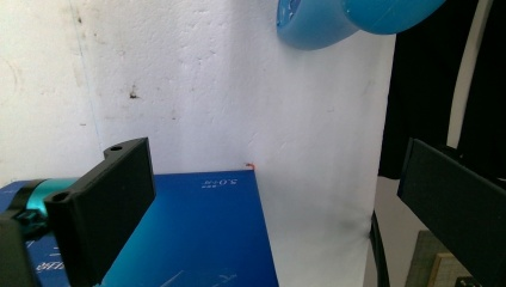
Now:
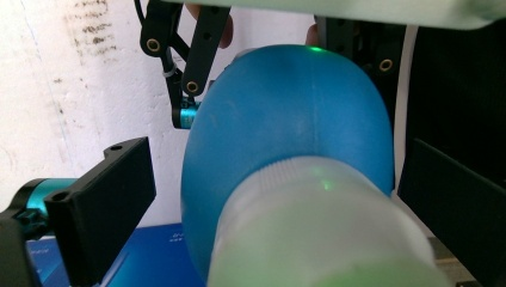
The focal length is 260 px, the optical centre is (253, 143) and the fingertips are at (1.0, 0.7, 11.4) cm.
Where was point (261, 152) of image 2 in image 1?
out of view
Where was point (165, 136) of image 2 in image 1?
[202, 64]
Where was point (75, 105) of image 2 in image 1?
[98, 14]
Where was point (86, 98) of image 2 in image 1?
[112, 6]
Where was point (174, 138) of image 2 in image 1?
[213, 67]
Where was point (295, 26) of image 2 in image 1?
out of view
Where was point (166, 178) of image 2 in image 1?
[199, 117]
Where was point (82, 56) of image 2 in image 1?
out of view
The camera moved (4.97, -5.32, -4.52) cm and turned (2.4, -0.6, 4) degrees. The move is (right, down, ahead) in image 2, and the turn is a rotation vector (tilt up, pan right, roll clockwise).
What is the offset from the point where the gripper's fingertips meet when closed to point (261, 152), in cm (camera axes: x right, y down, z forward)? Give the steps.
Same point in image 1: out of view, so can't triangulate
Depth by eye ≈ 7.0 cm
Right of the camera = (x - centre x) × depth / focal length = (261 - 253) × 7.0 / 260 = 0.2 cm
Down from the camera = (y - centre y) × depth / focal length = (152 - 143) × 7.0 / 260 = 0.2 cm
Offset = (right, down, depth) - fingertips = (0.2, 0.2, 7.0) - (1.0, 0.7, 11.4) = (-0.8, -0.5, -4.4) cm
Would the fingertips close on that exact spot? maybe
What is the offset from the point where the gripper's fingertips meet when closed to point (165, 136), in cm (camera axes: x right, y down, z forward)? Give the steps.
Same point in image 1: (202, 64)
Lens distortion: small
Corrected for the turn = (202, 64) rotated by (-2.4, 0.6, -4) degrees = (200, 79)
Parallax in y = 79 - 136 = -57 px
Pixels from centre = 79 - 143 = -64 px
Depth = (focal length × move down - pixels from centre × move ahead) / parallax = (260 × (-5.32) - (-64) × (-4.52)) / (-57) = (-1383.2 - 289.28) / (-57) = -1672.48 / (-57) = 29.3 cm
Right of the camera = (x - centre x) × depth / focal length = (165 - 253) × 29.3 / 260 = -9.9 cm
Down from the camera = (y - centre y) × depth / focal length = (136 - 143) × 29.3 / 260 = -0.8 cm
Offset = (right, down, depth) - fingertips = (-9.9, -0.8, 29.3) - (1.0, 0.7, 11.4) = (-10.9, -1.5, 17.9) cm
Would the fingertips close on that exact spot? no
